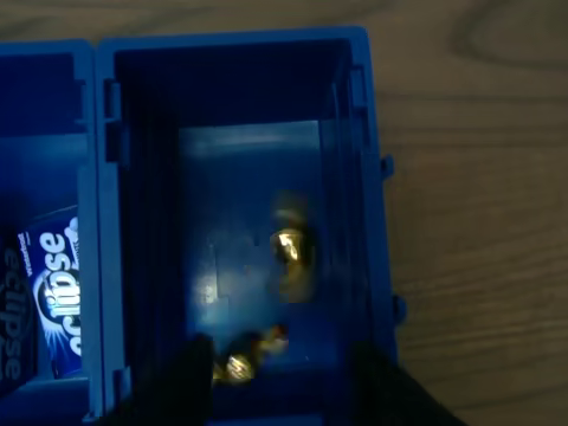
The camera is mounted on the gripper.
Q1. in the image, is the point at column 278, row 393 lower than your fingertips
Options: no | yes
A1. yes

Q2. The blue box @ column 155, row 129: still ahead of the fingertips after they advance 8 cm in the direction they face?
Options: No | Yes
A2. Yes

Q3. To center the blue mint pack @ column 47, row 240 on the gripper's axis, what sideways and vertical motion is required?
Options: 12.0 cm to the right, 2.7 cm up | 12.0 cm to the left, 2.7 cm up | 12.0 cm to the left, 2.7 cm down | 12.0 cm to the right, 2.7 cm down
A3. 12.0 cm to the left, 2.7 cm down

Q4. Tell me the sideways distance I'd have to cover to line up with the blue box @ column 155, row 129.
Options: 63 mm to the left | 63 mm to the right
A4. 63 mm to the left

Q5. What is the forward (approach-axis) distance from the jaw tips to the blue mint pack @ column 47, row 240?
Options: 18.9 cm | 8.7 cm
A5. 8.7 cm

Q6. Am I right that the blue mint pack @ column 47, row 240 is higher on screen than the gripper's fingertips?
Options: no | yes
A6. yes

